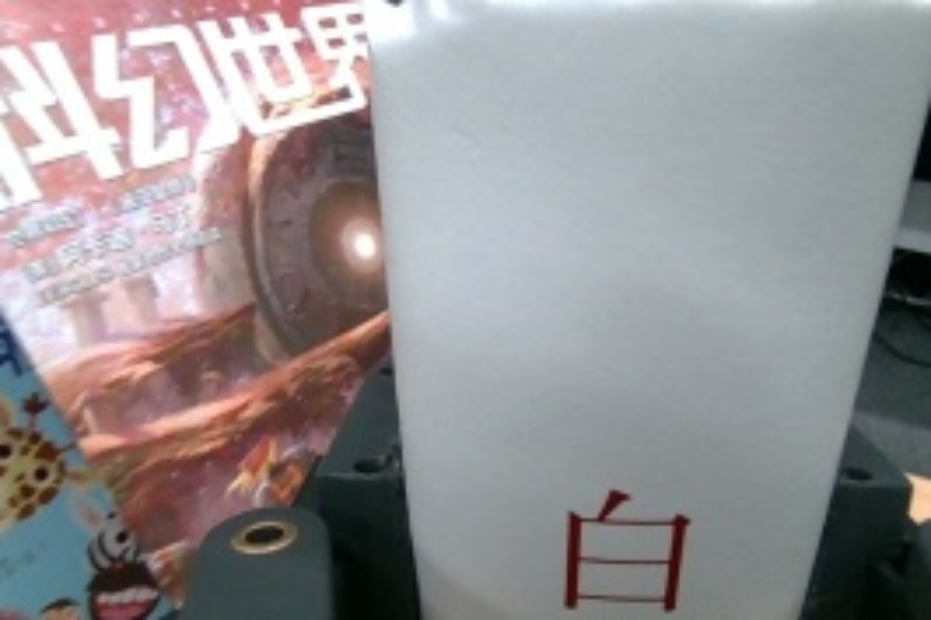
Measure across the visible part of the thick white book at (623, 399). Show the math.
Actual size ≈ 3.9 cm
Edge pixels: (400, 399), (855, 399)
Size in pixels = 855 − 400 = 455 px
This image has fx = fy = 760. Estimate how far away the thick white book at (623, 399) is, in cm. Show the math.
Distance from the camera = focal length × actual size / size in pixels = 760 × 3.9 / 455 = 6.5 cm
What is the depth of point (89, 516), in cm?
27.4
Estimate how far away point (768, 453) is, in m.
0.064
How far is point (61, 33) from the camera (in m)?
0.220
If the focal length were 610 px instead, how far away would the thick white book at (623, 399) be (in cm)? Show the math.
Distance from the camera = focal length × actual size / size in pixels = 610 × 3.9 / 455 = 5.2 cm
